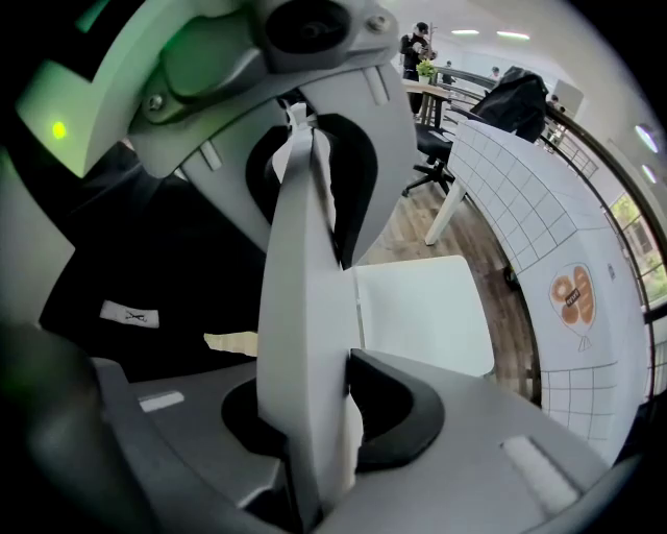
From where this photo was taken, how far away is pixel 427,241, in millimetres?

It's about 909 mm away.

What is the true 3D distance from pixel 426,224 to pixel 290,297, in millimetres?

Just about 1218 mm.

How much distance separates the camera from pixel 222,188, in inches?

About 2.0 in.

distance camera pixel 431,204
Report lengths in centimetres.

Around 108.7 cm.

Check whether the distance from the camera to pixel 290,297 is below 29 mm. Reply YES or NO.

NO

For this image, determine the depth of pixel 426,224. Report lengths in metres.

I'd say 1.012 m.

